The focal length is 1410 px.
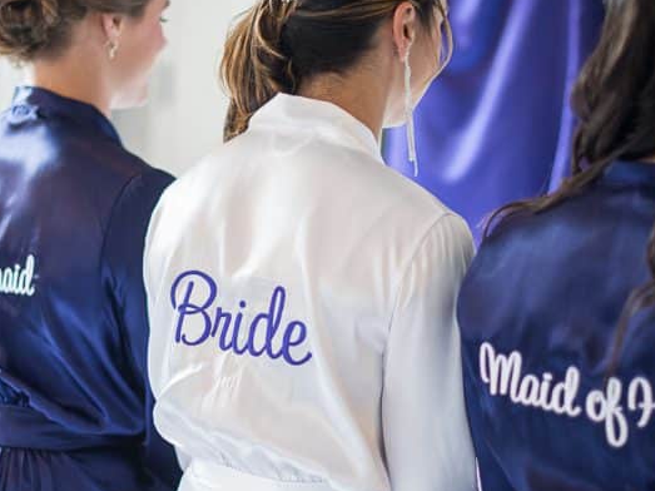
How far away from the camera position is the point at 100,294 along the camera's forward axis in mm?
1694

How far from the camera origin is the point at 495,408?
1297 millimetres

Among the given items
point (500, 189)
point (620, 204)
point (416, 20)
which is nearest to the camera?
point (620, 204)

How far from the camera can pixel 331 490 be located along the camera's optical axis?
141 cm

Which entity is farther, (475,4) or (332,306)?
(475,4)

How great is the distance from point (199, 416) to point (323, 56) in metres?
0.39

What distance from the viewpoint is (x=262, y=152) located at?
1.46 meters

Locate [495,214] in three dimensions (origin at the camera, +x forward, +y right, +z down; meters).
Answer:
(1.33, 0.16, -0.03)

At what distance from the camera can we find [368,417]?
137cm

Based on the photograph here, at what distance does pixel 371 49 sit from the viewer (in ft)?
4.86

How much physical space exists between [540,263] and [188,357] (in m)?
0.40

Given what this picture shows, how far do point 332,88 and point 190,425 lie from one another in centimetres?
38

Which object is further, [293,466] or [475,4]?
[475,4]

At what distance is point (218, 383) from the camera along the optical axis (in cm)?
142

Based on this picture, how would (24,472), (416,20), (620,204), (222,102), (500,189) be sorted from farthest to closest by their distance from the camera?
(222,102), (500,189), (24,472), (416,20), (620,204)

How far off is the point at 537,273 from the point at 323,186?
254 millimetres

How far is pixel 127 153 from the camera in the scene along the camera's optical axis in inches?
69.3

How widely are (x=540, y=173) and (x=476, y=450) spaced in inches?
52.8

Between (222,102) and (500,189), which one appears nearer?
(500,189)

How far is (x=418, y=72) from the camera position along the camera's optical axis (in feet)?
5.04

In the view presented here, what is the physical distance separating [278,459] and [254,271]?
0.62ft

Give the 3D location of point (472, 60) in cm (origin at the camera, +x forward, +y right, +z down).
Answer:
(273, 28, -35)

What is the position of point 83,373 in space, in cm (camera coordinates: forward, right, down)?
(172, -30, 16)
